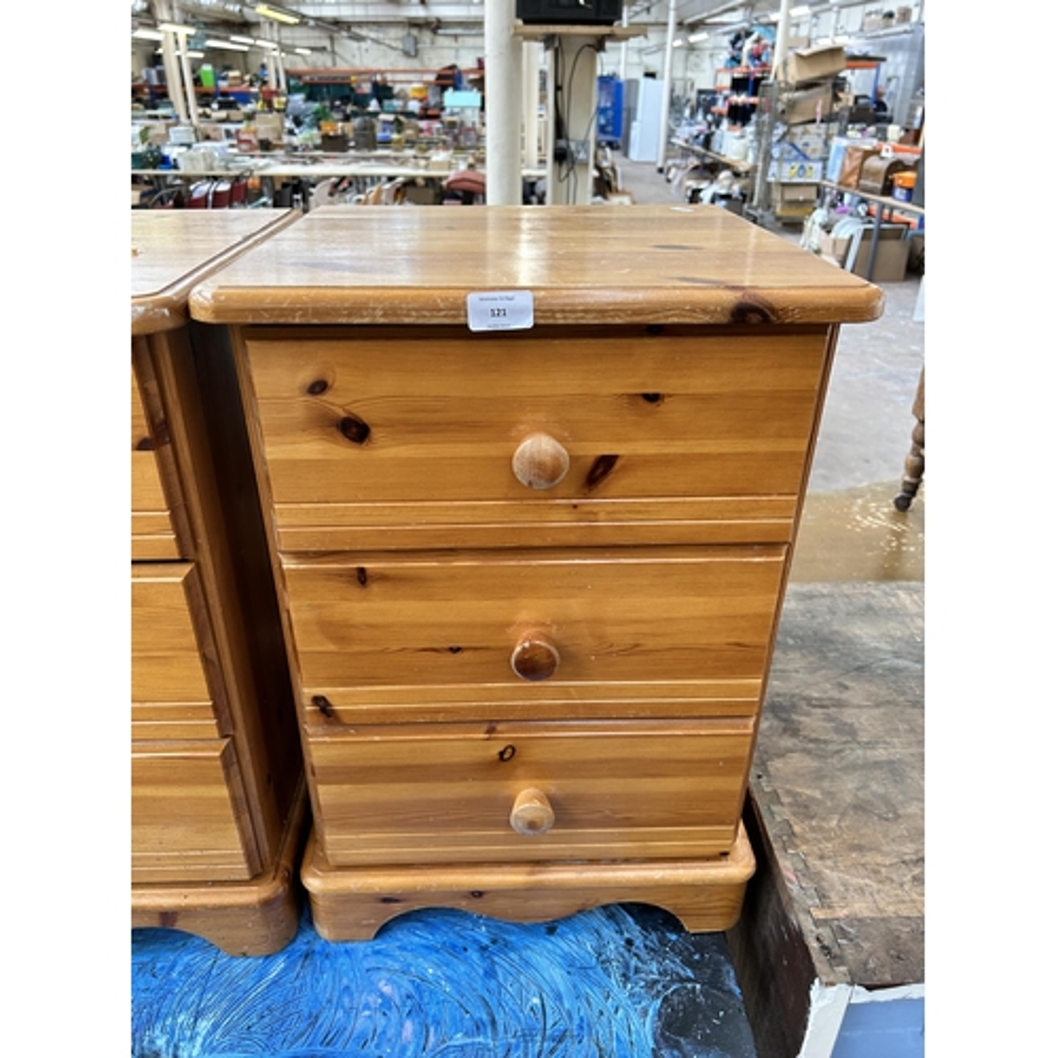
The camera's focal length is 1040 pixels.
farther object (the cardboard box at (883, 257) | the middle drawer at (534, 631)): The cardboard box
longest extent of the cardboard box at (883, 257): 35.8 centimeters
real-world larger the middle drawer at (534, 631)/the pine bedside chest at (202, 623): The pine bedside chest
